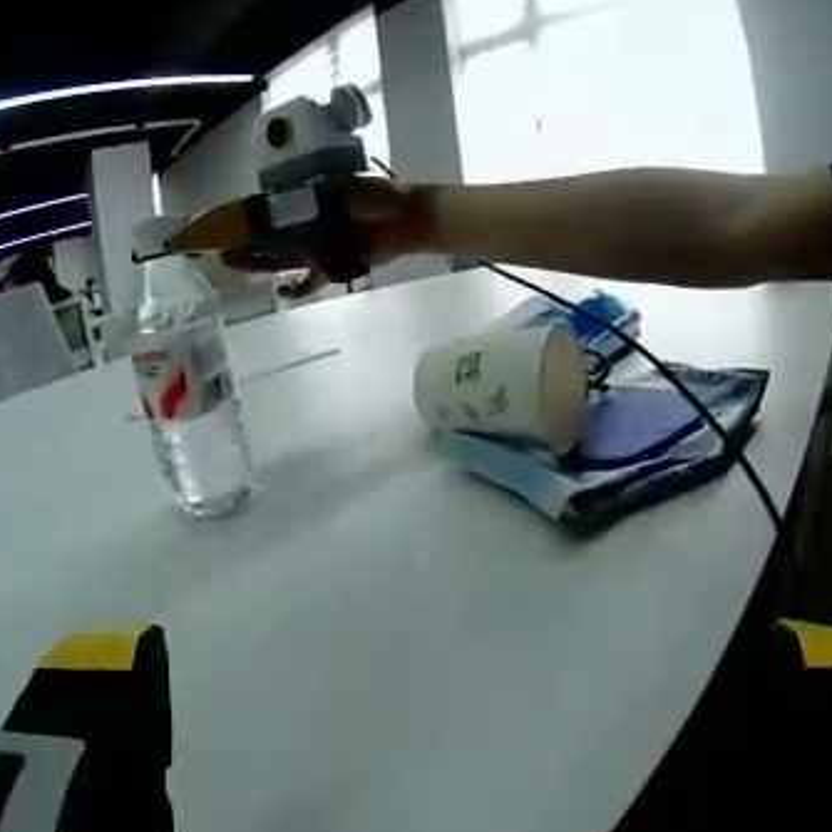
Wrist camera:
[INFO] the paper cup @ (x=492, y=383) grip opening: 2.2 in
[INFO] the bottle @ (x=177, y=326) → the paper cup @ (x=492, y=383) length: 6.9 in
